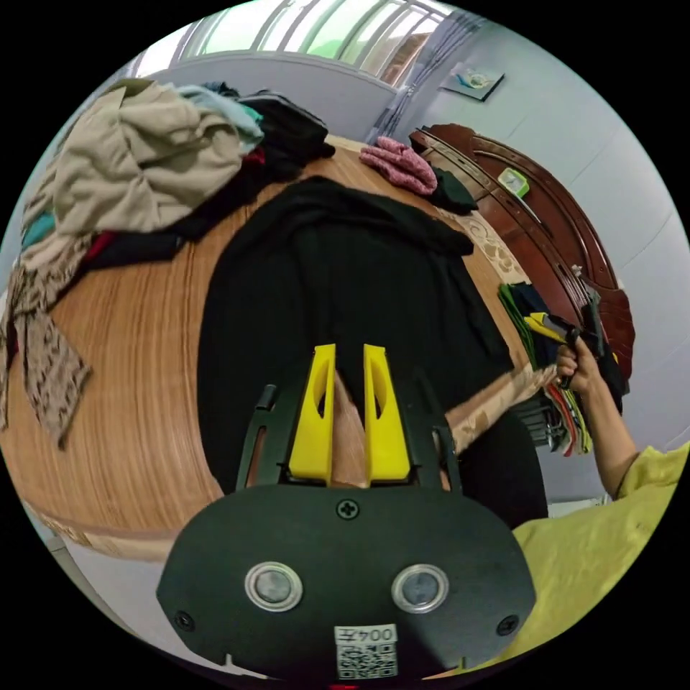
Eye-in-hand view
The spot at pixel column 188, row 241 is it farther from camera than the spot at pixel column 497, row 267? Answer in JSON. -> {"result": false}
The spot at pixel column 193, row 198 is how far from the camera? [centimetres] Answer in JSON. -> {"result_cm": 25.2}
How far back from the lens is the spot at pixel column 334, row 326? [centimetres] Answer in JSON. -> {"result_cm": 32.1}
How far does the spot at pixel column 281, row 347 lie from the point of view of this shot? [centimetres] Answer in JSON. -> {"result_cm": 28.0}
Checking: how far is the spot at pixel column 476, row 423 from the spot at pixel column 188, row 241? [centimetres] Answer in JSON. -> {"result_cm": 71.3}
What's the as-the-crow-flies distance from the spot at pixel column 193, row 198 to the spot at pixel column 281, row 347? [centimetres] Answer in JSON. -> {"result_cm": 35.4}
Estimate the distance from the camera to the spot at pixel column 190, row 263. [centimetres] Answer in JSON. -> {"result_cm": 28.1}
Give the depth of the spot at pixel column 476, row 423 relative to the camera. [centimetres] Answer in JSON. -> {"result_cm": 37.5}
